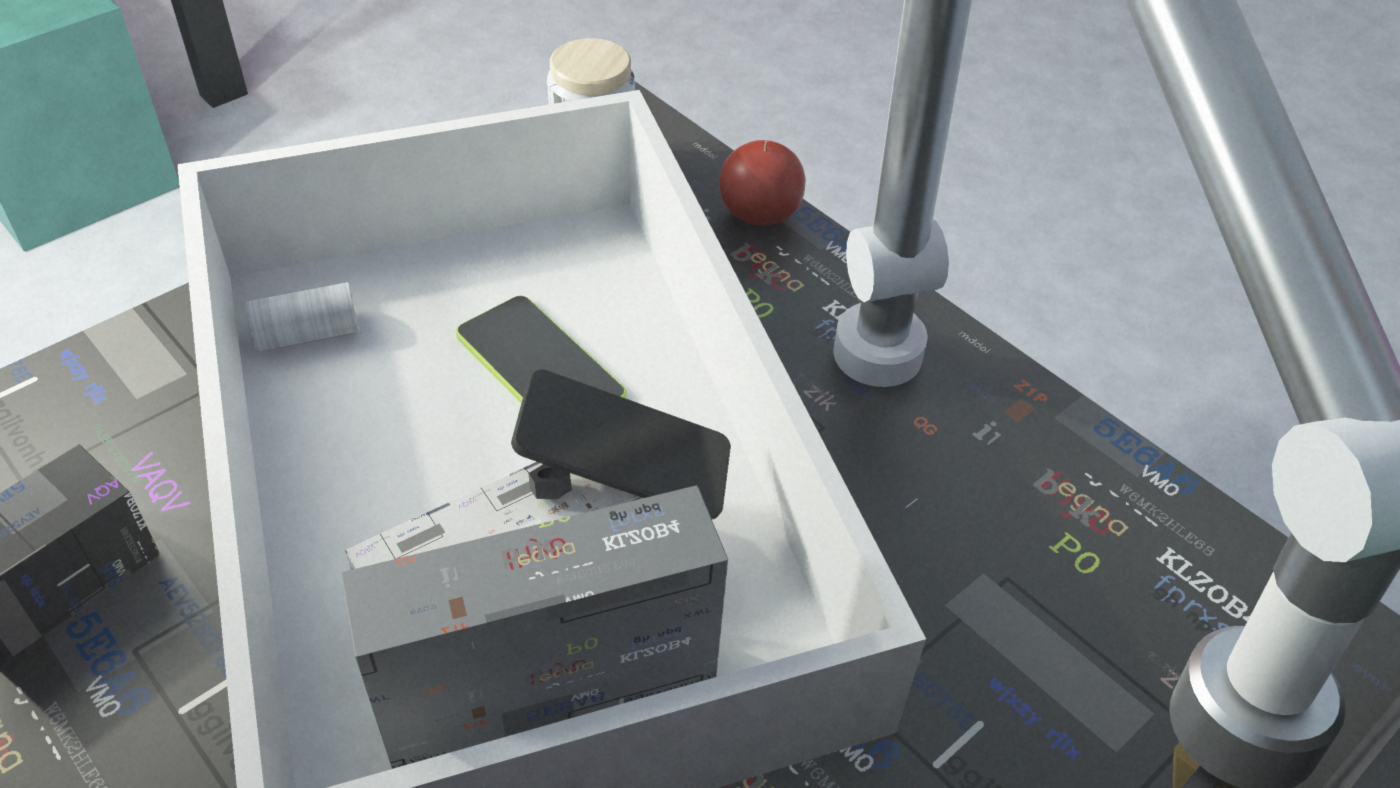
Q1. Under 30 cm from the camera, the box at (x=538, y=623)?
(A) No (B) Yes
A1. (A) No

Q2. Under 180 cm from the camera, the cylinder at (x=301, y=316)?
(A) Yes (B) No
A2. (A) Yes

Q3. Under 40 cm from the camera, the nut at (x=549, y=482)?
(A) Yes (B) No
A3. (B) No

